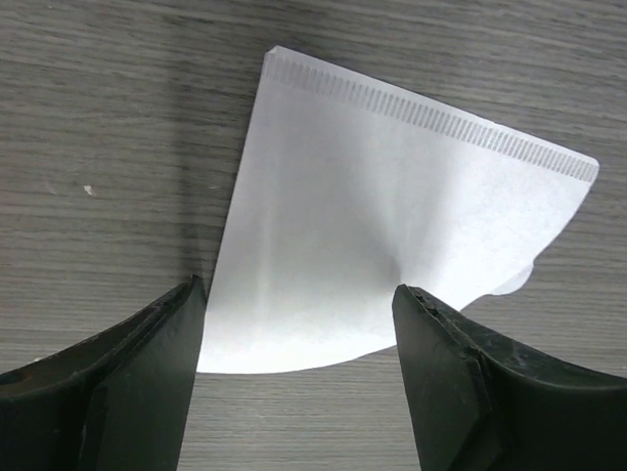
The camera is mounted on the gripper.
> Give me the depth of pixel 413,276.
Estimated at 0.159m.
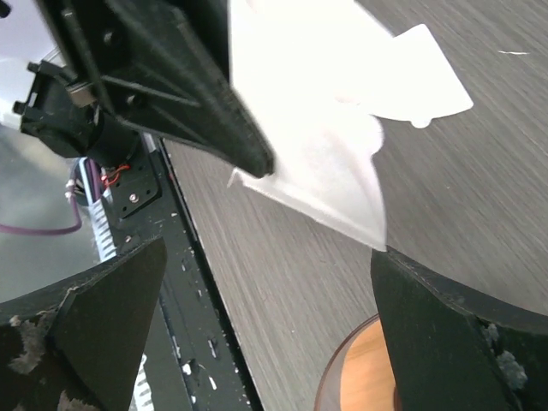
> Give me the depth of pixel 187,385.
Estimated at 0.381m.
